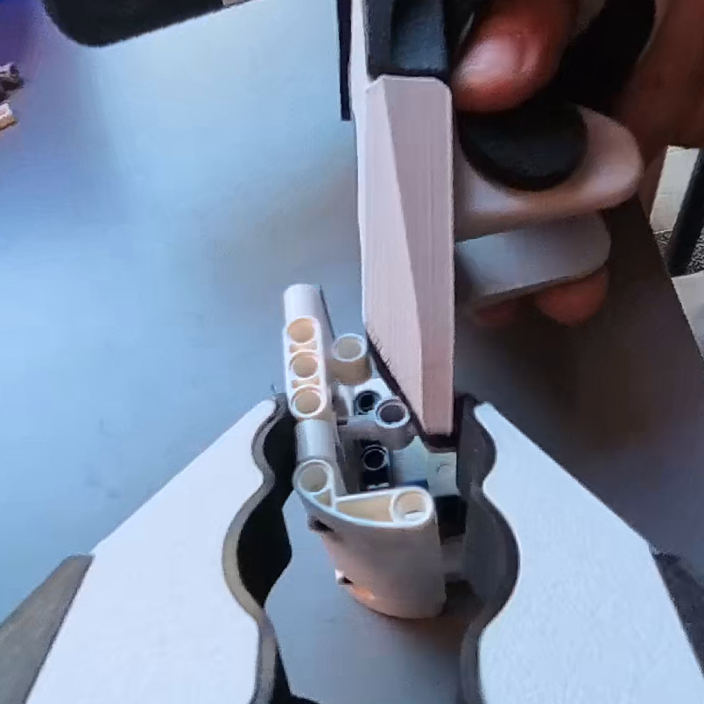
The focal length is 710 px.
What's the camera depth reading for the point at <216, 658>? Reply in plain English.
The point at <216, 658> sits about 0.07m away.
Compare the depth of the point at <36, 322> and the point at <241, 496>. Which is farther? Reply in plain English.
The point at <36, 322> is the more distant one.
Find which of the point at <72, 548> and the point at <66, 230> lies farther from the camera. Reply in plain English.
The point at <66, 230> is the farther one.
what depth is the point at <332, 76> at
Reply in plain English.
The camera is 0.28m from the point at <332, 76>.
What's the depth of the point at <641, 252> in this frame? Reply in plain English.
Looks like 0.21m.
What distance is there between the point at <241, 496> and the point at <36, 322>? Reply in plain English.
It's about 0.16m.
